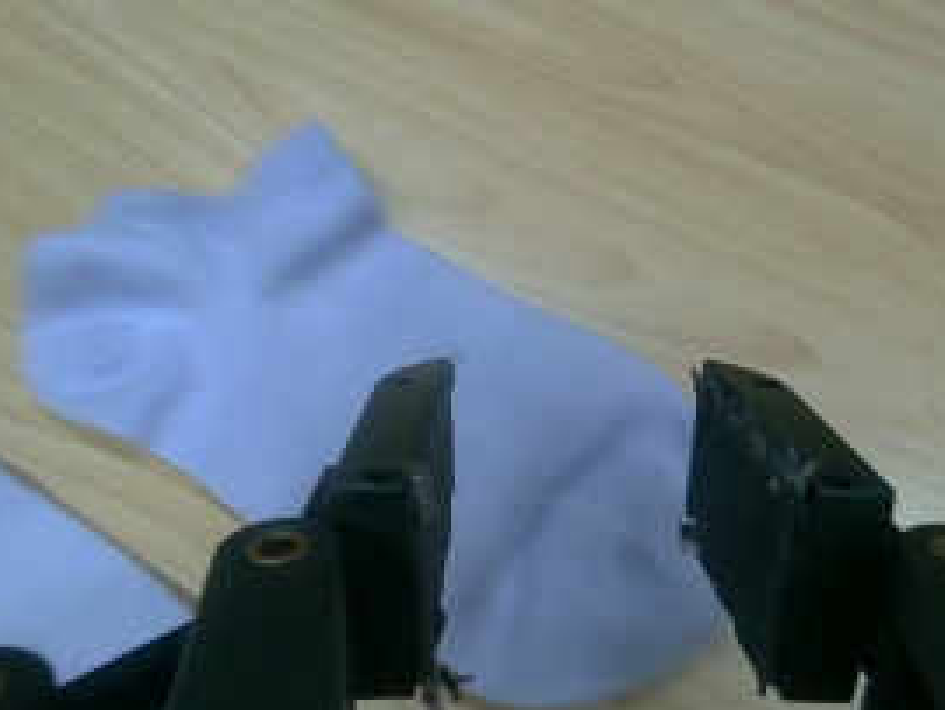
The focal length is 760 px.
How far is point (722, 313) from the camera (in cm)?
19.6
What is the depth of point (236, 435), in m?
0.184
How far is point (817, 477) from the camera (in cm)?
7.3
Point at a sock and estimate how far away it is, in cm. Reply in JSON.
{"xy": [229, 309], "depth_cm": 19.4}
